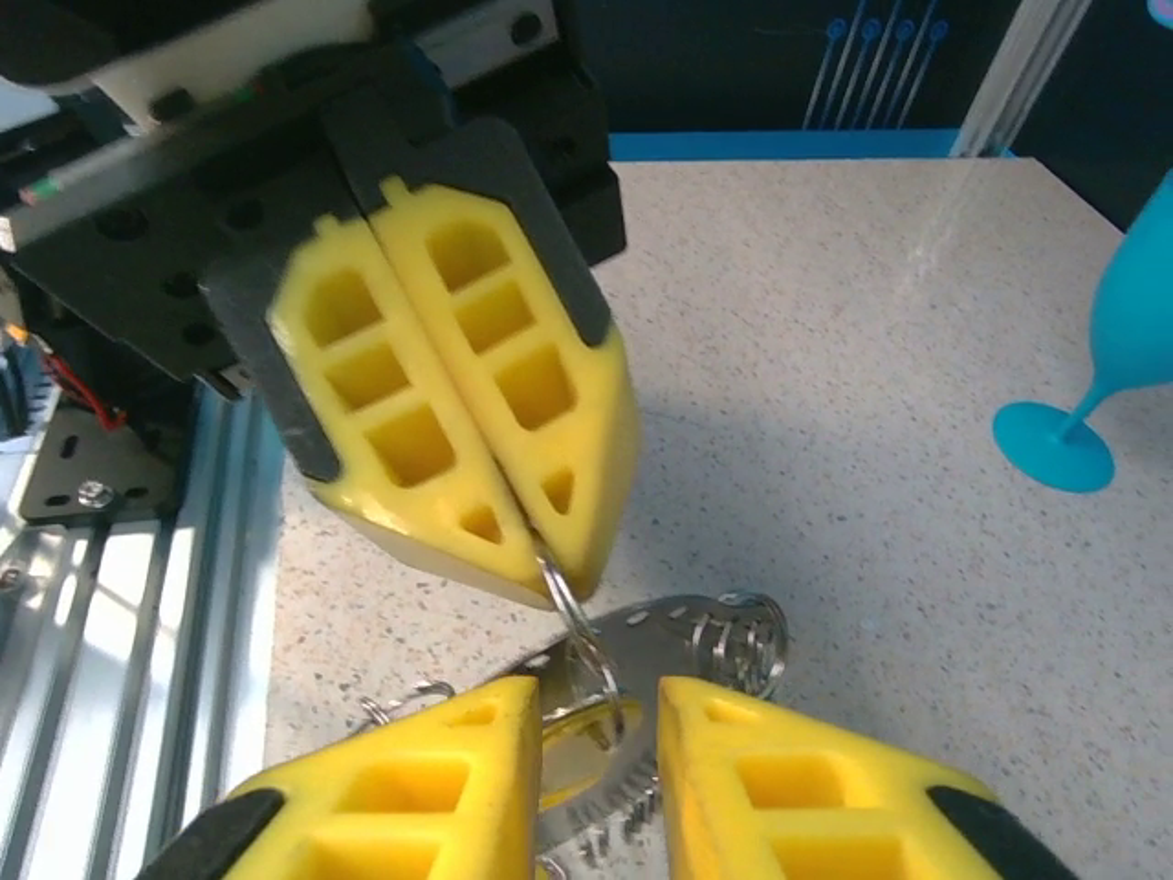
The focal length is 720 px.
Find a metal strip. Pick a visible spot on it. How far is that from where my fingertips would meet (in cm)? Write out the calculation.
Where the fingertips would meet: at (600, 713), depth ≈ 9.3 cm
Metal strip: at (1040, 32), depth ≈ 68.1 cm
Ahead = object depth - fingertip depth = 68.1 - 9.3 = 58.8 cm
Right of the fingertips ≈ 43.1 cm
Down from the fingertips ≈ -43.3 cm
Distance = √(ahead² + right² + down²) = √(58.8² + 43.1² + (-43.3)²) = 84.8 cm
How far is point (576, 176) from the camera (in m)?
0.153
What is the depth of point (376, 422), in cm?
10.4
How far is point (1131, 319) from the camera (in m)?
0.352
